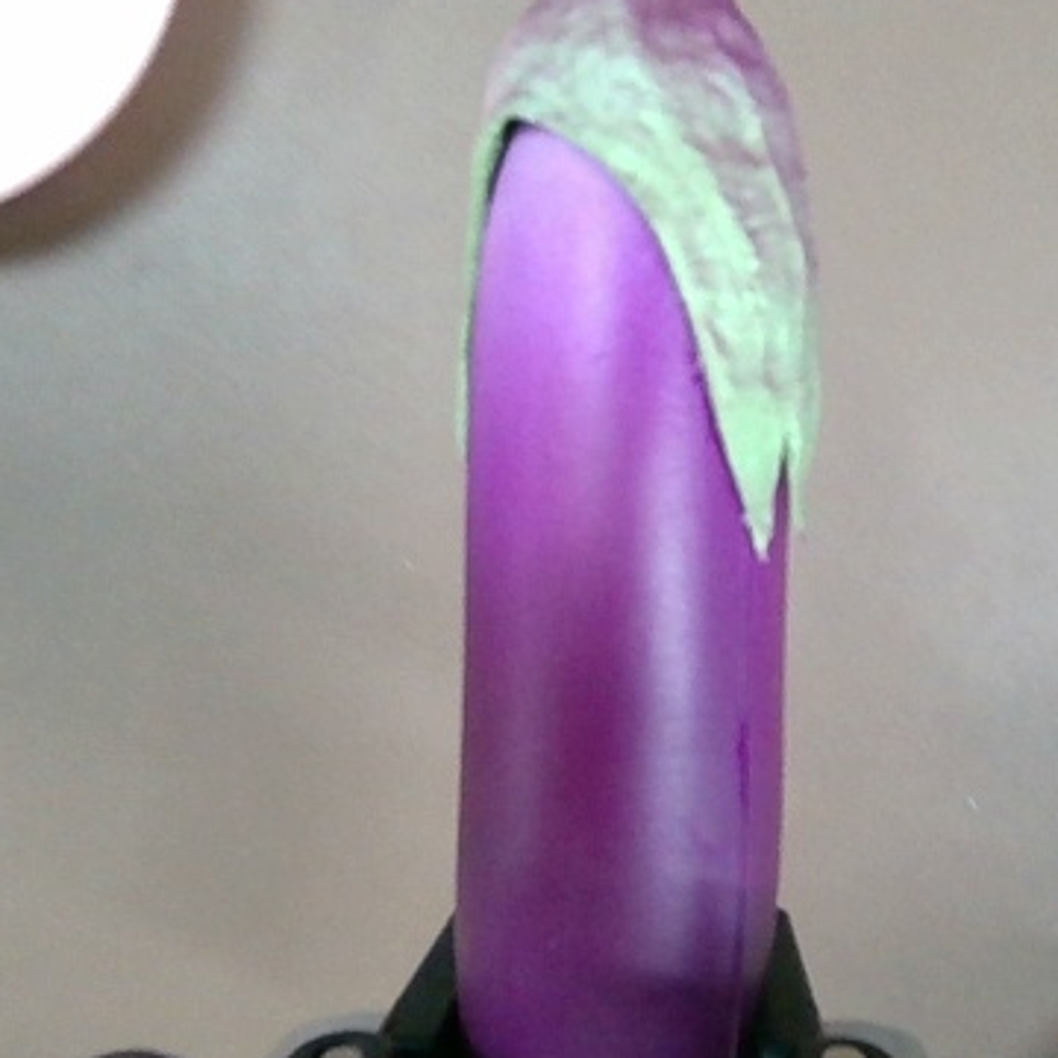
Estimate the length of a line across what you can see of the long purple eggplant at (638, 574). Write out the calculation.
Actual size ~ 3.2 cm
Endpoints: (469, 569), (783, 580)
Size in pixels = sqrt((783 - 469)**2 + (580 - 569)**2) = 314 px
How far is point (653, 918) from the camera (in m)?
0.11
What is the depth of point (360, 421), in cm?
35.4
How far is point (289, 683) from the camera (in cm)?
36.2
